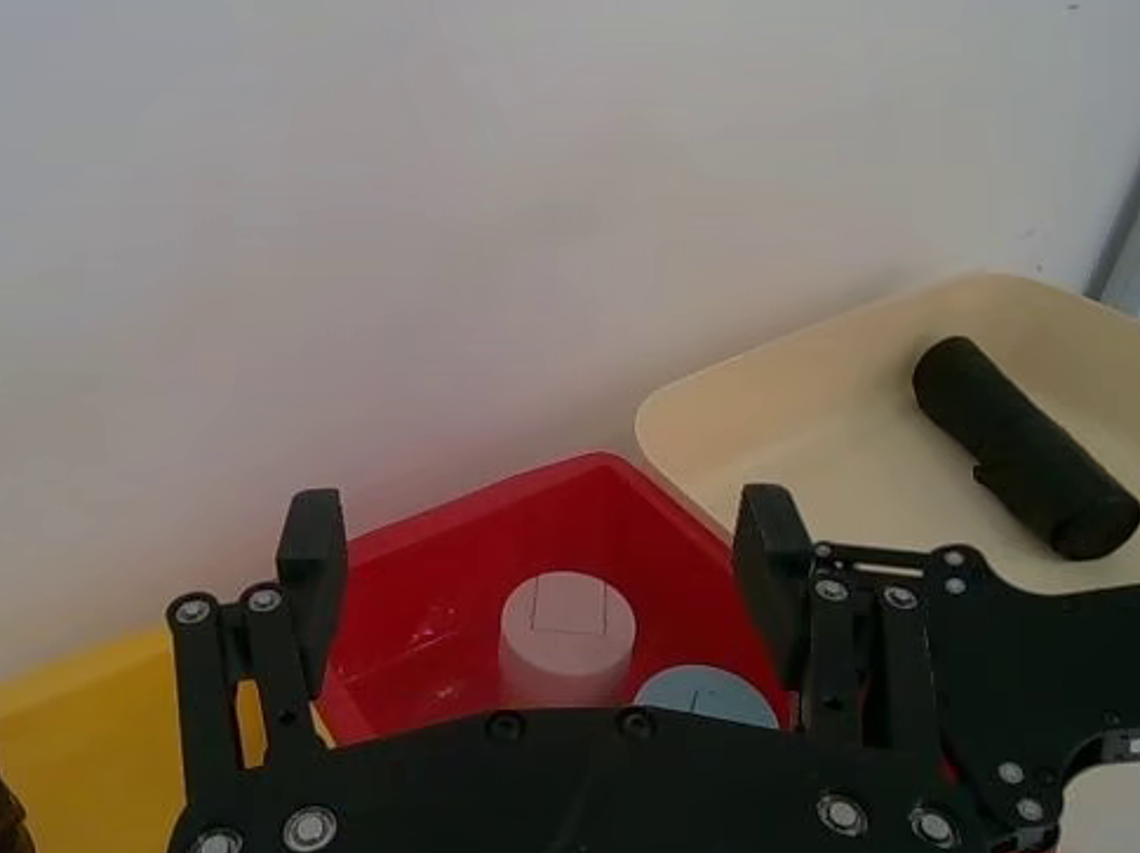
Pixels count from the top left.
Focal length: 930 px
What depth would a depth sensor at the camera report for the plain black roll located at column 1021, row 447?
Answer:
Roughly 52.8 cm
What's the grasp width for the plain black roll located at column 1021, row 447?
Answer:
Roughly 5.5 cm
